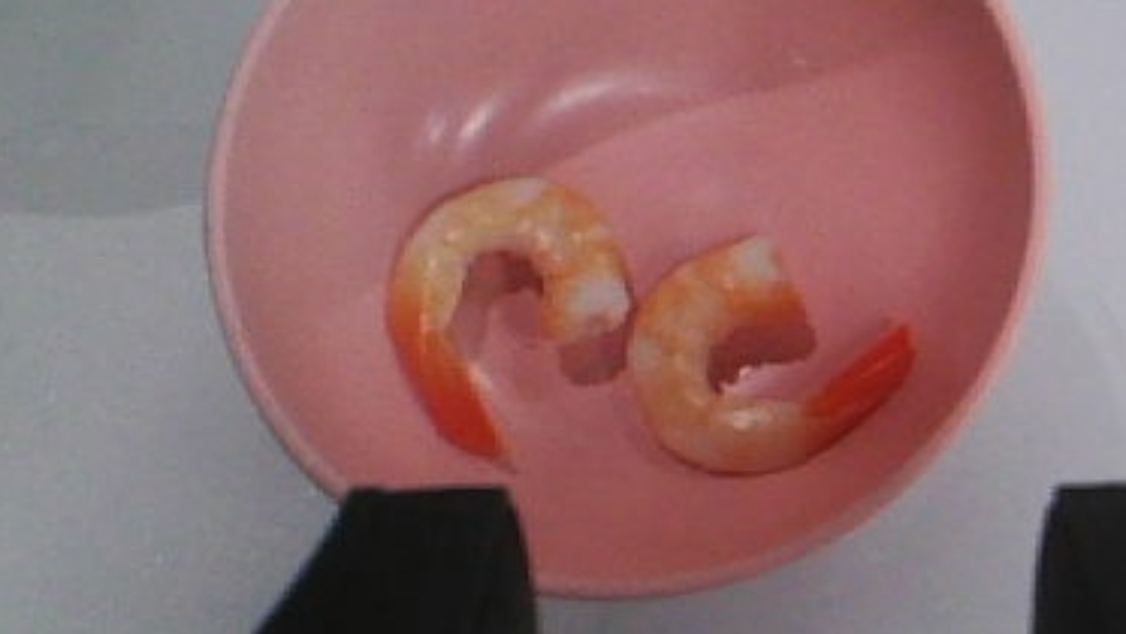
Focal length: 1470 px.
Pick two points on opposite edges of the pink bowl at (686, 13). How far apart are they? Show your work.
Real span ≈ 13.1 cm
Edges: (261, 22), (997, 359)
Span in pixels = √((997 − 261)² + (359 − 22)²) = 809 px
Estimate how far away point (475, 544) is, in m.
0.095
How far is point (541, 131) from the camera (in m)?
0.287
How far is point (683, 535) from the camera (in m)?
0.239
